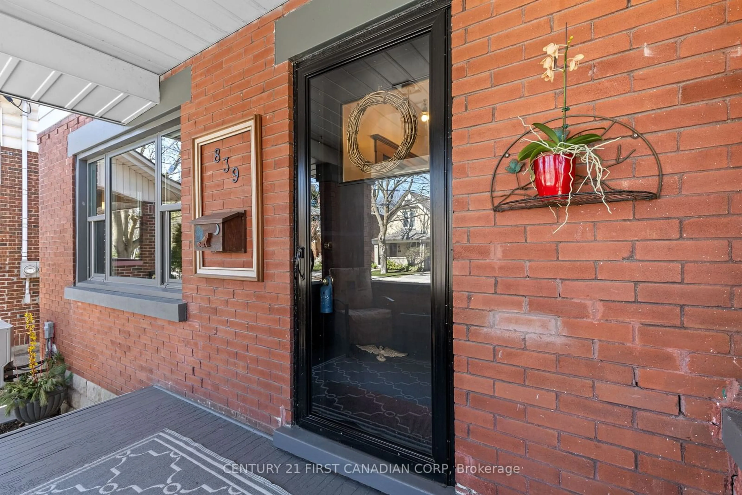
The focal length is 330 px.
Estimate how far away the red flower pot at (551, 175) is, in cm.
118.3
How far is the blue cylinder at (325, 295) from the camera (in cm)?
209.6
